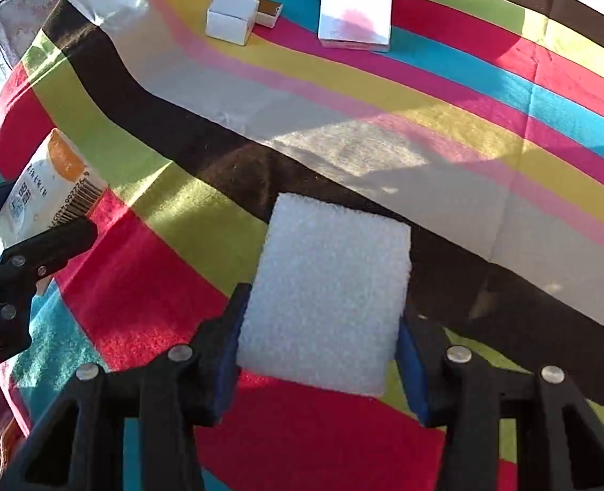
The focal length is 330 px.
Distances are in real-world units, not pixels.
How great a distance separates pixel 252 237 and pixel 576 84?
35.3 cm

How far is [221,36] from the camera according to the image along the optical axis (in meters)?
0.273

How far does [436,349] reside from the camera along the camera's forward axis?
8.2cm

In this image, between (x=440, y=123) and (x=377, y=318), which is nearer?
(x=377, y=318)

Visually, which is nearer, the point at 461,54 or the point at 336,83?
the point at 336,83

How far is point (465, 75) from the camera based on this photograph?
9.79 inches

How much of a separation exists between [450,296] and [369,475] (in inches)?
3.48

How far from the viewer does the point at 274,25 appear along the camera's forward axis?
0.288 metres

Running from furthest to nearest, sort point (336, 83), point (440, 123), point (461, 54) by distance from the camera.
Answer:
point (461, 54)
point (336, 83)
point (440, 123)

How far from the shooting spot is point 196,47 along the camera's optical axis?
0.272 metres

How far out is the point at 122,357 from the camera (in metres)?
0.132

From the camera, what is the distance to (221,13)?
24.1 centimetres

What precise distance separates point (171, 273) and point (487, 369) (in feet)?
0.464

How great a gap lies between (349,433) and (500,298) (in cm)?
9.4

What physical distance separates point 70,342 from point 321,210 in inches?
5.65

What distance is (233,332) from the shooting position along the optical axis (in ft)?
0.302

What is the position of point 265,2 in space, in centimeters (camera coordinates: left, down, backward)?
(4.2, -24.5, -26.9)

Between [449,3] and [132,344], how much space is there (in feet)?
1.428

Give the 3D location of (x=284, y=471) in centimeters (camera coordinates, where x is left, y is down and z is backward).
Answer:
(0.8, 9.0, -10.8)

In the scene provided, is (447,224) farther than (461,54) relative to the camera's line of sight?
No

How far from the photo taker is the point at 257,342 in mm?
92

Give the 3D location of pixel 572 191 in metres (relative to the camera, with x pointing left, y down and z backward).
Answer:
(-0.189, -0.032, -0.172)

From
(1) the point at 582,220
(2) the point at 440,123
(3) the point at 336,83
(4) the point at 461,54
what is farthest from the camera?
(4) the point at 461,54
